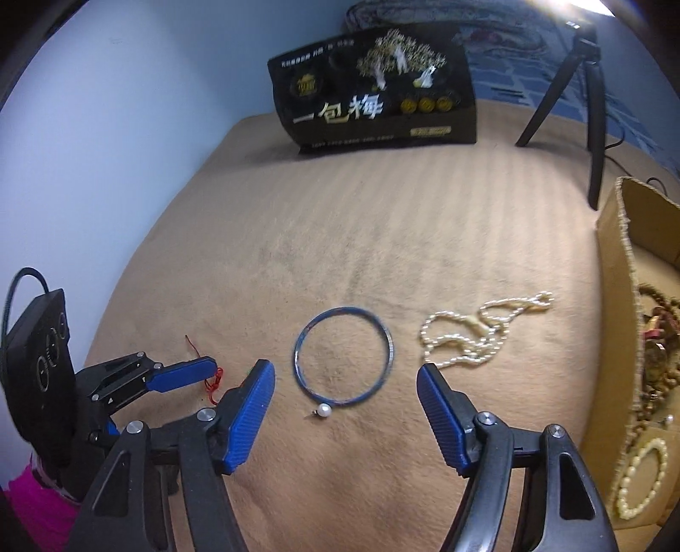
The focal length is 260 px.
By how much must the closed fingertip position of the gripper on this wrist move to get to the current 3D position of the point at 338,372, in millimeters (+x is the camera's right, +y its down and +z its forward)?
(-3, 15, 40)

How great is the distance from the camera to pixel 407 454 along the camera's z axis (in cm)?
13.0

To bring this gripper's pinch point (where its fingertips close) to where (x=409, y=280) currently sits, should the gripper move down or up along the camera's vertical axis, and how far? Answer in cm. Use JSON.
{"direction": "up", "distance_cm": 4.7}

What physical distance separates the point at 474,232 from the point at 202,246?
1.004 feet

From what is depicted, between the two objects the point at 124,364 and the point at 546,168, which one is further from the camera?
the point at 546,168

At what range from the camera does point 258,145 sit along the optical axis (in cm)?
40.3

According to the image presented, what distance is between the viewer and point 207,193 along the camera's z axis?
0.371 m

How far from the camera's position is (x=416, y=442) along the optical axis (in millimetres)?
132

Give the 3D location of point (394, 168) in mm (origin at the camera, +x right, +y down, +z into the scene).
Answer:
(56, -137, 255)

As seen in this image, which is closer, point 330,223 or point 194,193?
point 330,223

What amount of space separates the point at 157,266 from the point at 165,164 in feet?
0.807

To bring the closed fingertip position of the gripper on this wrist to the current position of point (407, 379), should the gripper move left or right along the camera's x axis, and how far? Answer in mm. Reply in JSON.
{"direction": "right", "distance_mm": 39}

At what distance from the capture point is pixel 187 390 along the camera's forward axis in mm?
203

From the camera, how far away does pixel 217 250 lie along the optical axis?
0.280m

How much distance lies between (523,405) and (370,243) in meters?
0.168

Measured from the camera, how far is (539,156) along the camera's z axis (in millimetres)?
207

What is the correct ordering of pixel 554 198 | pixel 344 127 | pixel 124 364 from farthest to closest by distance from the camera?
pixel 344 127 > pixel 554 198 > pixel 124 364

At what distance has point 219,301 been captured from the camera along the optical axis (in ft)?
0.781

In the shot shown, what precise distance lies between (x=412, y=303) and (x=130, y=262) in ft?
1.645

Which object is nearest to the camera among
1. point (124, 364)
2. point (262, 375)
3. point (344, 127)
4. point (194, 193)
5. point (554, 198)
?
point (262, 375)

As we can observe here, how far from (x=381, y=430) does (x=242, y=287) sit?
0.176 m

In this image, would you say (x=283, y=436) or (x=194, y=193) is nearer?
(x=283, y=436)

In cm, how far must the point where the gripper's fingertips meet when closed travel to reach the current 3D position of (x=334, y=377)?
4.4

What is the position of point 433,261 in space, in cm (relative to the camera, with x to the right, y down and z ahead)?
(6.9, -2.5, 18.7)

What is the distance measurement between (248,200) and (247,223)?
0.157 feet

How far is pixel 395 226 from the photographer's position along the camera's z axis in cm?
21.5

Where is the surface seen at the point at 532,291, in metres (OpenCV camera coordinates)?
(0.135, -0.002, 0.150)
